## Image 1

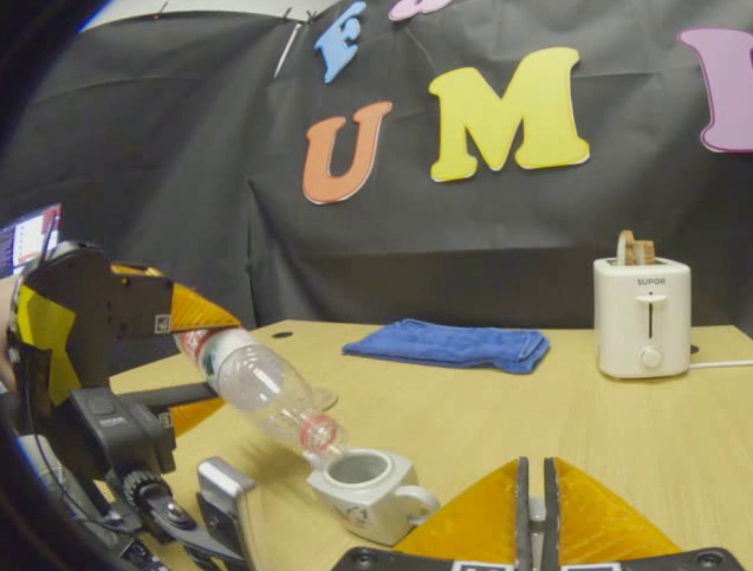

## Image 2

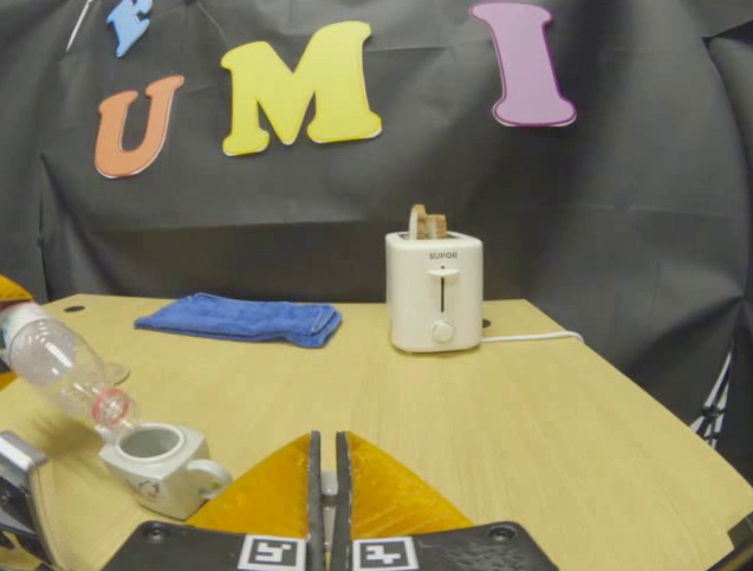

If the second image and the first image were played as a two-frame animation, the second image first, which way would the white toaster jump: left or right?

right

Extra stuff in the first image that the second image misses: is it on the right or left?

left

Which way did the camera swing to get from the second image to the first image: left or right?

left

